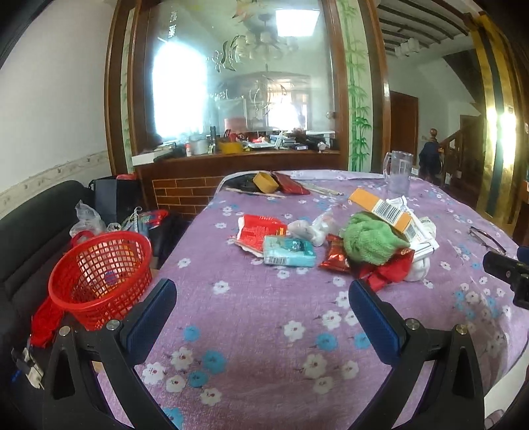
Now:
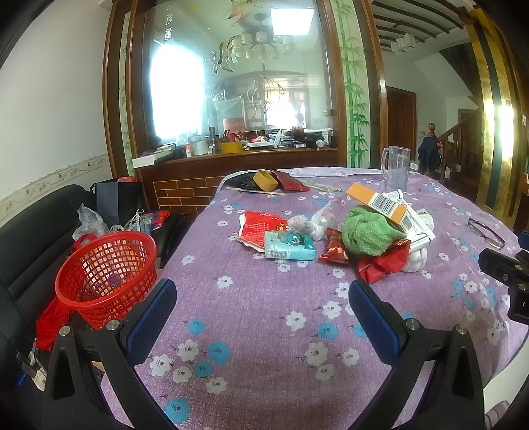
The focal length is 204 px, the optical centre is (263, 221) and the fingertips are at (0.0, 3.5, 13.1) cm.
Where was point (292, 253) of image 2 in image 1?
[291, 259]
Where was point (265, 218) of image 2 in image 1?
[265, 222]
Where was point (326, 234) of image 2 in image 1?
[327, 240]
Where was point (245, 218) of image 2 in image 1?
[244, 221]
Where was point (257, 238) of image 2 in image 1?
[256, 242]
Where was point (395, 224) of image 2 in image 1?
[399, 233]
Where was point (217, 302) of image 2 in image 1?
[213, 309]
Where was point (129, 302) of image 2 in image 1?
[122, 305]
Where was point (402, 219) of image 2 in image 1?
[407, 228]
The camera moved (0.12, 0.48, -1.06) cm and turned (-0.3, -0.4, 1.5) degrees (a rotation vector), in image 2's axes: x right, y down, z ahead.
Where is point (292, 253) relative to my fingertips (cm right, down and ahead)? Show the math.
Same point in image 1: (291, 259)
Lens distortion: small
With the camera's turn undone = (291, 259) rotated by (0.3, 0.4, -1.5) degrees = (293, 257)
Parallax in y = 257 - 253 = 4 px, too small to triangulate
Estimated depth ≈ 29.5 cm
Right of the camera = (x - centre x) * depth / focal length = (292 - 263) * 29.5 / 204 = 4.2 cm
Down from the camera = (y - centre y) * depth / focal length = (253 - 221) * 29.5 / 204 = 4.6 cm
From the fingertips = (right, down, depth) - fingertips = (4.2, 4.6, 29.5) - (0.0, 3.5, 13.1) = (4.2, 1.1, 16.4) cm
Is that point where the fingertips would close? no
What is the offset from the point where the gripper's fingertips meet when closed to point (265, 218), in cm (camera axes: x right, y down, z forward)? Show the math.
Same point in image 1: (265, 222)
Lens distortion: small
With the camera's turn undone = (265, 222) rotated by (0.3, 0.4, -1.5) degrees = (266, 221)
Parallax in y = 221 - 218 = 3 px, too small to triangulate
Estimated depth ≈ 36.2 cm
Right of the camera ≈ 0.5 cm
Down from the camera ≈ -0.4 cm
From the fingertips = (right, down, depth) - fingertips = (0.5, -0.4, 36.2) - (0.0, 3.5, 13.1) = (0.5, -3.9, 23.1) cm
Is that point where the fingertips would close? no
